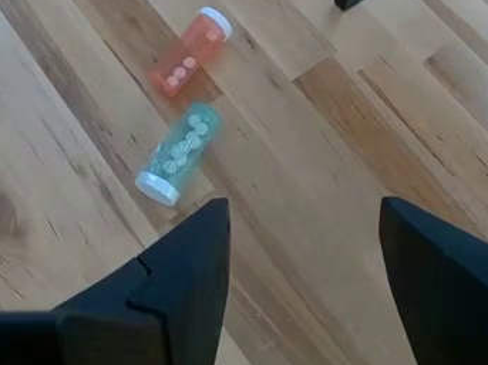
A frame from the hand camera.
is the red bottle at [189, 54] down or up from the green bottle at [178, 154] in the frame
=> up
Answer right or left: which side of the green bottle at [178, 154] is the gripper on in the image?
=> right
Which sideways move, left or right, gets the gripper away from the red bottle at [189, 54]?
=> right
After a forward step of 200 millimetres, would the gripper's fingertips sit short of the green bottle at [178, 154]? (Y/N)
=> N.
